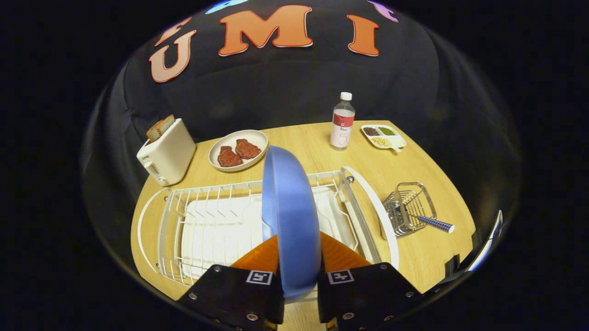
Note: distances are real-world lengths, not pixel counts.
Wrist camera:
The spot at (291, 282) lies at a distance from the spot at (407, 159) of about 20.4 inches.
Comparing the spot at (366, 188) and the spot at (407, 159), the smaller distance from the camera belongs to the spot at (366, 188).
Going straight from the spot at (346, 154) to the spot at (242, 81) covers 19.2 inches.
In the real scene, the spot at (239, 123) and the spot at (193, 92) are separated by 11.1 inches, point to point.
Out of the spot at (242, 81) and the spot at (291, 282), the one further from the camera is the spot at (242, 81).
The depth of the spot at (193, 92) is 16.4 inches.
